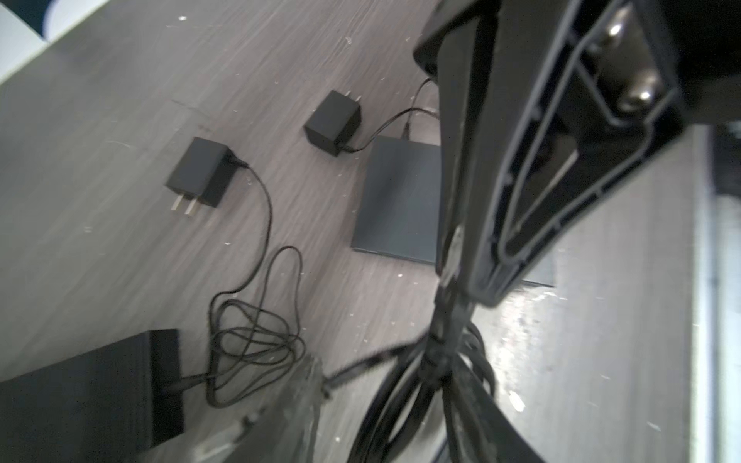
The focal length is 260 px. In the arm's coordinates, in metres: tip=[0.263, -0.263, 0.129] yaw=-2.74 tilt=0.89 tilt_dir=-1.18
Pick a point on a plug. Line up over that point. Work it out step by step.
Plug: at (333, 122)
Where the gripper would land: (374, 358)
Offset right in the picture ≈ -0.039 m
Offset up in the picture ≈ 0.188 m
Picture right, in the arm's axes = (cos(yaw), sin(yaw)) = (cos(-2.74), sin(-2.74)) = (-0.920, -0.391)
Picture up, in the arm's axes = (-sin(yaw), cos(yaw)) = (0.391, -0.920)
Move = offset right × picture right + offset up × picture up = -0.039 × (-0.920, -0.391) + 0.188 × (0.391, -0.920) = (0.109, -0.158) m
Target = tip + move = (0.263, -0.263) + (0.109, -0.158) = (0.372, -0.421) m
Distance to move = √(0.109² + (-0.158)²) = 0.192 m
Already lined up (within 0.02 m)? 0.192 ≥ 0.02, so no
